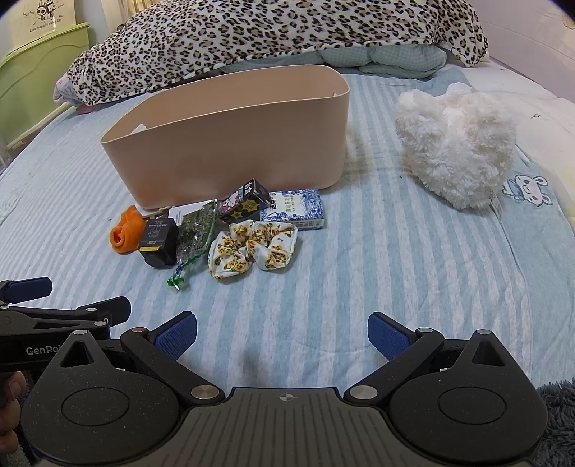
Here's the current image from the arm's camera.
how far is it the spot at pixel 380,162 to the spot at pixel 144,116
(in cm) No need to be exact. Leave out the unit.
36
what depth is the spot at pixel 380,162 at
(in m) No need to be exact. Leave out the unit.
0.34
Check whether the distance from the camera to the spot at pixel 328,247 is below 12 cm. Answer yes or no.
no
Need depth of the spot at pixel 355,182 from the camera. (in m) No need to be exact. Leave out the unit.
0.32
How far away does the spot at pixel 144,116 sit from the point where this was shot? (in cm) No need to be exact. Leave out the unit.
34
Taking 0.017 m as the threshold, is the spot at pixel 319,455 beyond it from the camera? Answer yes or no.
yes
